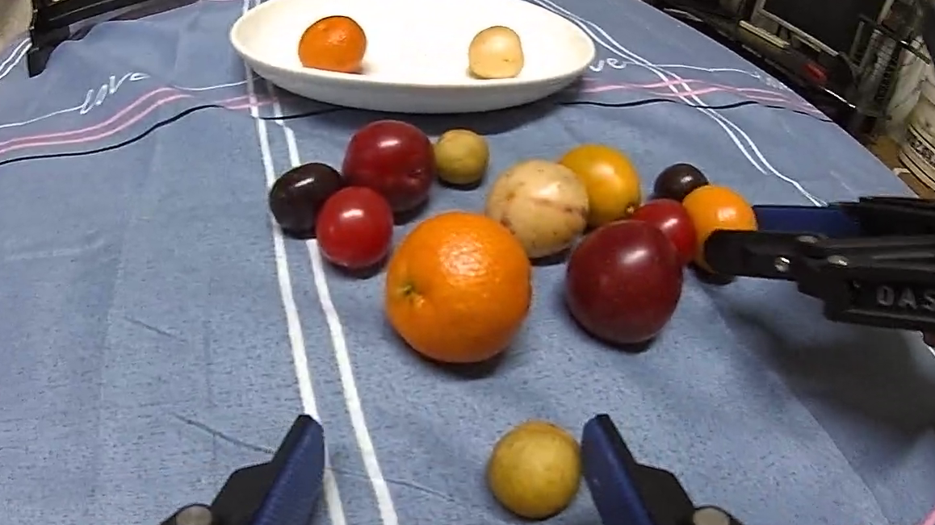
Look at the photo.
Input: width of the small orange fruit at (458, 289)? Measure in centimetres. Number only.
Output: 4.2
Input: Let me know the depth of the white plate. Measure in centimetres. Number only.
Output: 36.9
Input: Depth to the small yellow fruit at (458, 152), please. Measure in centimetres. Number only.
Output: 21.6
